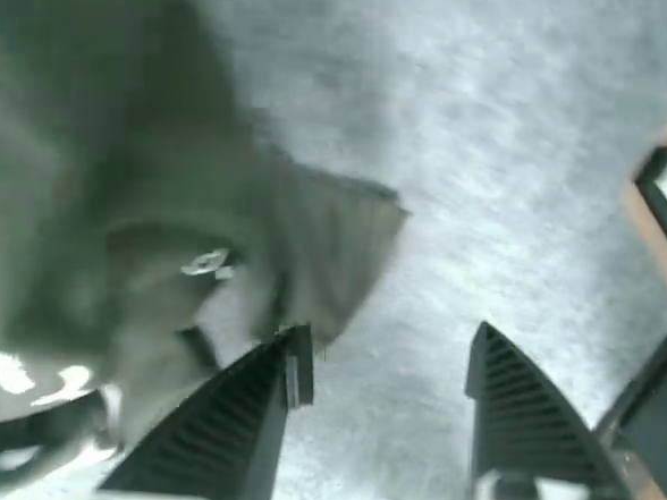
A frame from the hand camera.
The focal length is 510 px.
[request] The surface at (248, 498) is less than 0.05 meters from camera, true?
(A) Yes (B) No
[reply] (B)
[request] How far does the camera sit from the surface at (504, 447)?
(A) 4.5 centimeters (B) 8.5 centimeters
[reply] (B)
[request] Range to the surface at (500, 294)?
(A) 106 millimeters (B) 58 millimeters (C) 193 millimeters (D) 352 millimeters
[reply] (C)
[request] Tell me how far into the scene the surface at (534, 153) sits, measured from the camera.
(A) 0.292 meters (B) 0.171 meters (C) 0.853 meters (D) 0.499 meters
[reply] (B)
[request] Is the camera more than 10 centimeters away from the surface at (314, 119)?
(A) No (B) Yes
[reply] (B)
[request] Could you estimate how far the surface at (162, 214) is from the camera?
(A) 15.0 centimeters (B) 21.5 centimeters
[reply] (A)
